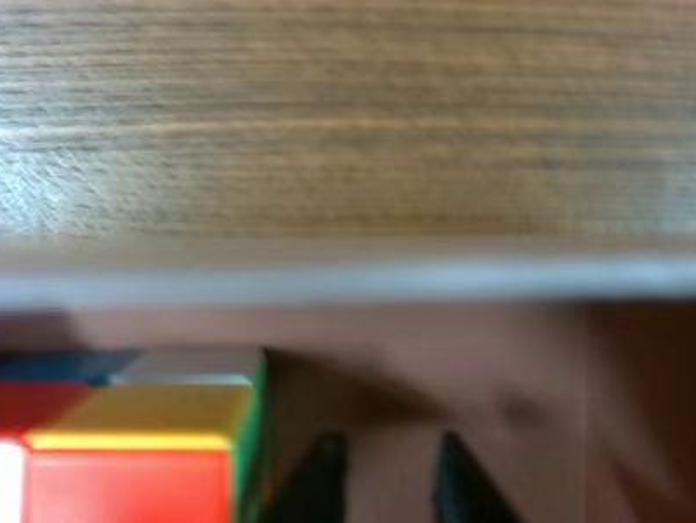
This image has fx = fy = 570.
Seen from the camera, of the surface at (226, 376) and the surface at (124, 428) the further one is the surface at (226, 376).
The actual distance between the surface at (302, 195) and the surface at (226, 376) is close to 0.042 m.
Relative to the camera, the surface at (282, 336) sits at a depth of 0.120 m.
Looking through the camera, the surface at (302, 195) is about 0.122 m away.
